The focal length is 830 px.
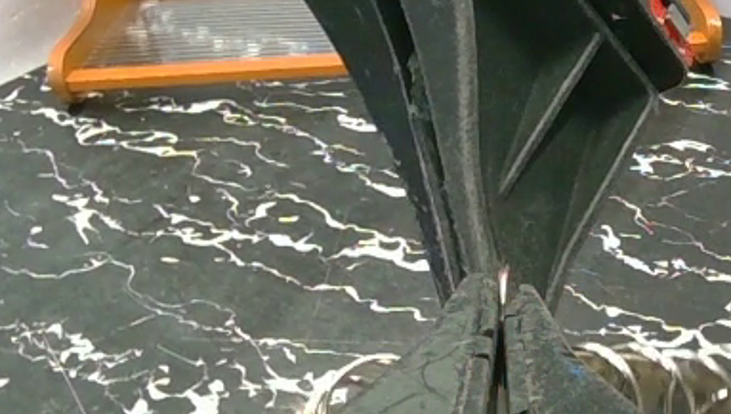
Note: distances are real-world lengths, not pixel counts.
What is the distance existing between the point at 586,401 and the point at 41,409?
1.206 ft

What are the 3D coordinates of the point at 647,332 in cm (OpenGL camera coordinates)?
(13.8, -6.2, -38.7)

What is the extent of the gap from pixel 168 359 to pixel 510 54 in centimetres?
29.0

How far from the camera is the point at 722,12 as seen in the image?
725mm

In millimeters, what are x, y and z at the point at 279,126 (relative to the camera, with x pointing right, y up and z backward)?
(-57, 56, -596)

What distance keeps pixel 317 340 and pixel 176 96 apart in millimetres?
300

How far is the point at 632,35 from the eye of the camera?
0.19 metres

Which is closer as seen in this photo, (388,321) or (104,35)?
(388,321)

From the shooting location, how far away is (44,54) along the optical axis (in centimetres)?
73.9

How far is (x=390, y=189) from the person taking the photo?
1.693 ft

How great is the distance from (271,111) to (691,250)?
12.55 inches

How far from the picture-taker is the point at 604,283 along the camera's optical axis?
41.9 cm

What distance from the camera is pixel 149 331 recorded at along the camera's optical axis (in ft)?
1.44

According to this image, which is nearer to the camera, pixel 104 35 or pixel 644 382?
pixel 644 382

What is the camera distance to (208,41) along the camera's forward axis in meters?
0.69

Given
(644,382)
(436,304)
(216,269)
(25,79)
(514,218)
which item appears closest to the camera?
(514,218)

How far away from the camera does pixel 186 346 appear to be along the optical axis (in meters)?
0.43

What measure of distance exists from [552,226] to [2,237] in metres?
0.42

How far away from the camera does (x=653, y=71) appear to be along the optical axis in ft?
0.63

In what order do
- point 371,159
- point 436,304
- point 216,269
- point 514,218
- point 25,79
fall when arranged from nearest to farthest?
point 514,218
point 436,304
point 216,269
point 371,159
point 25,79

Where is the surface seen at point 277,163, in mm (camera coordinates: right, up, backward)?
(-54, 29, -557)

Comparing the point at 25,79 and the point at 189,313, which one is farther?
the point at 25,79

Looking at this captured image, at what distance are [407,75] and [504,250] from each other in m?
0.04
